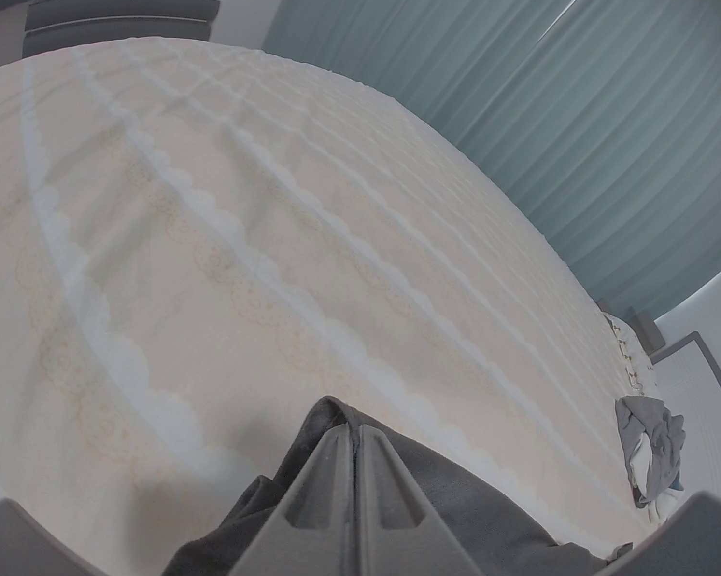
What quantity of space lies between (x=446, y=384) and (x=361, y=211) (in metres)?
0.151

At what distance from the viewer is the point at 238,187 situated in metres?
0.149

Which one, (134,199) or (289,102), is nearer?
(134,199)

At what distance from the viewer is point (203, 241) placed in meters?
0.114

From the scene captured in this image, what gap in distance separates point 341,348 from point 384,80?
165.3 cm

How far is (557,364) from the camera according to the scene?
0.264 metres

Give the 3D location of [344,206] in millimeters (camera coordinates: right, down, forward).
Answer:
(-13, -66, 199)

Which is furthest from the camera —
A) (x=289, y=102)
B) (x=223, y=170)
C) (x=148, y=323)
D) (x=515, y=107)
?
(x=515, y=107)

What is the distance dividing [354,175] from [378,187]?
29 mm

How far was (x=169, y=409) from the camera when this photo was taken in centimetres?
6.8

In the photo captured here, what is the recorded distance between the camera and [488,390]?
163 millimetres

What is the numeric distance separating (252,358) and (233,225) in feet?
0.254

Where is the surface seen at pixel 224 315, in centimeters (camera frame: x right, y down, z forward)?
(-5.9, 1.1, 10.0)

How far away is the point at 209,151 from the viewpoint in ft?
0.509

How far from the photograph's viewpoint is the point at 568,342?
1.131ft

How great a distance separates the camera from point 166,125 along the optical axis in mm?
148

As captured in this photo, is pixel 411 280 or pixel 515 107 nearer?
pixel 411 280

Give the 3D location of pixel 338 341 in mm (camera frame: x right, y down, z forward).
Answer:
(-11, 27, 122)

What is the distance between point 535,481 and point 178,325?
249 millimetres

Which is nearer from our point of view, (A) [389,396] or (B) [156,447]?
(B) [156,447]

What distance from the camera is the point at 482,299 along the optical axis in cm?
23.7

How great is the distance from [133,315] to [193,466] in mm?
62

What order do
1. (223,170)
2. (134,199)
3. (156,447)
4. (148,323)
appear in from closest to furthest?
1. (156,447)
2. (148,323)
3. (134,199)
4. (223,170)
